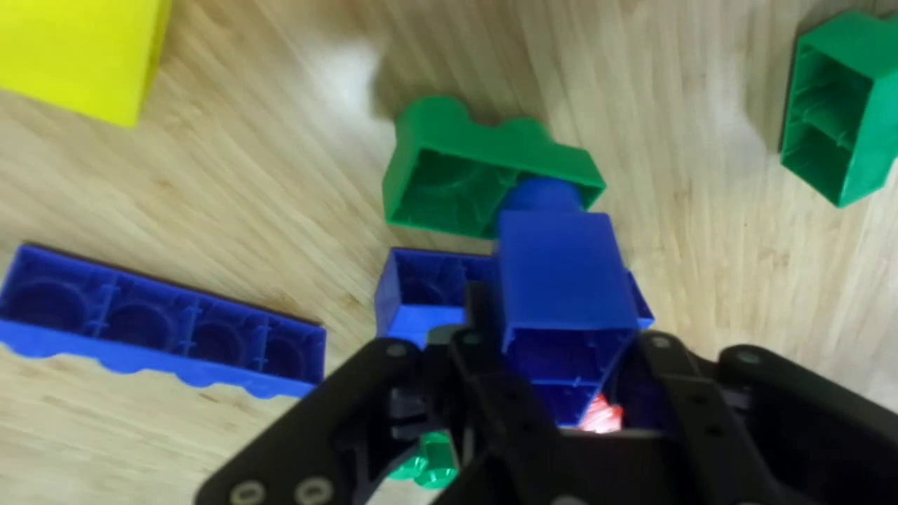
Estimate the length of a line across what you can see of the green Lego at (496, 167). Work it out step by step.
Actual size ≈ 3.9 cm
Edge pixels: (486, 239), (503, 122)
Size in pixels = √((503 - 486)² + (239 - 122)²) = 118 px
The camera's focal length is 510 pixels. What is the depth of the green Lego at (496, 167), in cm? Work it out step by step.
Distance = focal length × actual size / size in pixels = 510 × 3.9 / 118 = 16.9 cm
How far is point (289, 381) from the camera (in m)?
0.238
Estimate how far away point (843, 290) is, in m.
0.314
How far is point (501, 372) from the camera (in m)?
0.105
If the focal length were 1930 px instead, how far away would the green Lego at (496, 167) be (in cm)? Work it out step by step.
Distance = focal length × actual size / size in pixels = 1930 × 3.9 / 118 = 63.8 cm
